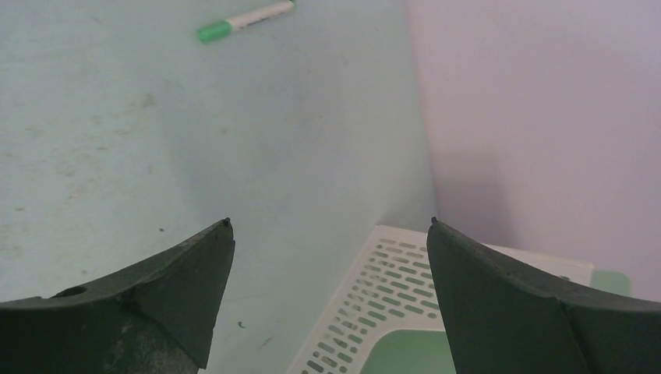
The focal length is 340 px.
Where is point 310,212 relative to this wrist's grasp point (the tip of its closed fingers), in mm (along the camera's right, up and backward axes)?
(-27, -14, -270)

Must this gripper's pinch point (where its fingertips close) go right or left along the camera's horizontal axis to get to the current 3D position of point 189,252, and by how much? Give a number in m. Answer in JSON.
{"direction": "left", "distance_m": 0.042}

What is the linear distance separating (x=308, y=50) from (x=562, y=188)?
444mm

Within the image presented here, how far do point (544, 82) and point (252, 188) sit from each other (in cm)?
43.1

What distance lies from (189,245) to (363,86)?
1.356 feet

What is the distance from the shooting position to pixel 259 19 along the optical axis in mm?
340

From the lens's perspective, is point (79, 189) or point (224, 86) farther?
point (224, 86)

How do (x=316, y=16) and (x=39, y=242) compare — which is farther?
(x=316, y=16)

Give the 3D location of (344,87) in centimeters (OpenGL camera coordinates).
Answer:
(1.4, 13.2, -44.5)

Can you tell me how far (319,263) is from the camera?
0.438 meters

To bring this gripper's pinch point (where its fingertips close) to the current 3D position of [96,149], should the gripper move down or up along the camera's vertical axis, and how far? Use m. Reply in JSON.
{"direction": "up", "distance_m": 0.045}

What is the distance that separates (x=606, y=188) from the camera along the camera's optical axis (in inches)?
19.19

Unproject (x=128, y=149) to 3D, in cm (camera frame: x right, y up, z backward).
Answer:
(-16.2, 3.0, -26.4)

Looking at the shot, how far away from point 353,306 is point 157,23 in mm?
373

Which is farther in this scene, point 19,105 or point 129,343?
point 19,105

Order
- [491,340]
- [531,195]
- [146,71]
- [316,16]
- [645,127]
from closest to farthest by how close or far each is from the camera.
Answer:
[491,340] < [146,71] < [316,16] < [645,127] < [531,195]

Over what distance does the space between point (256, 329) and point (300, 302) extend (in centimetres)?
6.6

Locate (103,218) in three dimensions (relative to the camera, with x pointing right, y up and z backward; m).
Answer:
(-0.176, -0.024, -0.255)

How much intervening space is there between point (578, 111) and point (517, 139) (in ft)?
0.293

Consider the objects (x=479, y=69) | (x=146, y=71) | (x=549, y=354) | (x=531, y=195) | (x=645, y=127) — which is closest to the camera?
(x=549, y=354)

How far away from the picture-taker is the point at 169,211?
29.2cm

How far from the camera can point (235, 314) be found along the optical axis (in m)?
0.351

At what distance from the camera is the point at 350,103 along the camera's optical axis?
459 mm

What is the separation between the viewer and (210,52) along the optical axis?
0.307 metres

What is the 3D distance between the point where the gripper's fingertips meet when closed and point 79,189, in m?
0.207

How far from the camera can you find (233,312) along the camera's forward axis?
0.348m

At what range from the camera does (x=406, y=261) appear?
454 millimetres
